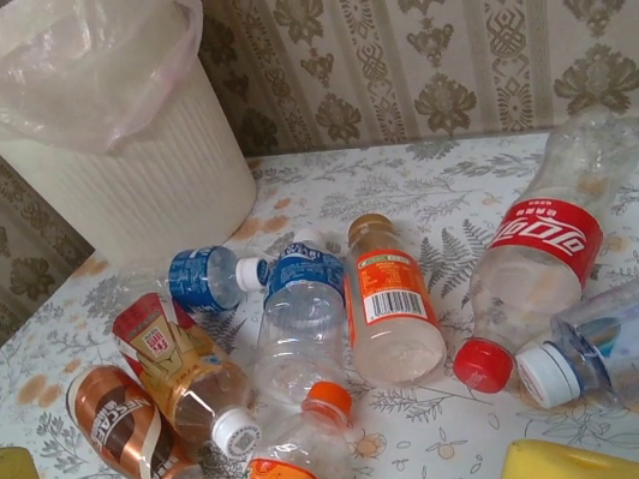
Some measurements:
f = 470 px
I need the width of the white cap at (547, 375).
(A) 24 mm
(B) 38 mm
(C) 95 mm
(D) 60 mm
(A)

